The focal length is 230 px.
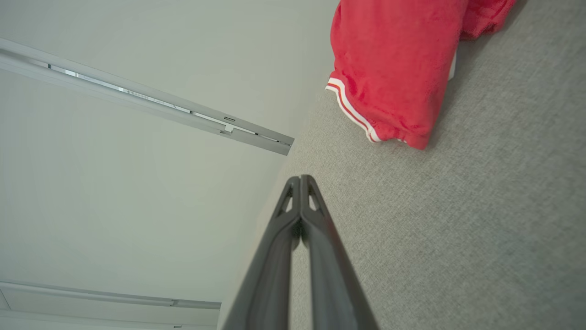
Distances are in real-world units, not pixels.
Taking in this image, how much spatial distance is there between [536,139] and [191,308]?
1480 millimetres

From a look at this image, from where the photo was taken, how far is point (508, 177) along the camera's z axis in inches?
4.57

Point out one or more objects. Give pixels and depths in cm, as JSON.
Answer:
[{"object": "striped hem", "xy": [349, 112], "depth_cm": 21.5}]

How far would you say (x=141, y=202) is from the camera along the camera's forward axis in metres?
0.84

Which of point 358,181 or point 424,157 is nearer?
point 424,157

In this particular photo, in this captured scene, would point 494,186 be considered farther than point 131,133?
No

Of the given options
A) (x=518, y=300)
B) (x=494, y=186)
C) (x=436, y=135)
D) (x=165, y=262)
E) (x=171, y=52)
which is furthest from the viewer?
(x=165, y=262)

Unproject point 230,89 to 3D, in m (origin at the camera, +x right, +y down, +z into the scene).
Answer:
(-0.196, -0.234, 0.699)

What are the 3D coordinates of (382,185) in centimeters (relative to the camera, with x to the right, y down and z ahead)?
(7.5, 1.8, 19.2)

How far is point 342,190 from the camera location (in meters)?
0.24

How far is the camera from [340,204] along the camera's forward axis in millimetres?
235

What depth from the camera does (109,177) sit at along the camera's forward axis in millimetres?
773

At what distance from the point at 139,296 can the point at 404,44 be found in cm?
144.3

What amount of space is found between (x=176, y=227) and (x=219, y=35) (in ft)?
2.42

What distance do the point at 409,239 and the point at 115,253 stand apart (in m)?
1.19

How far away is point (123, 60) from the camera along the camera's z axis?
0.62 meters

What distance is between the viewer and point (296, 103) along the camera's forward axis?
752 millimetres

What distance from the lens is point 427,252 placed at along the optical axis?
0.474 feet
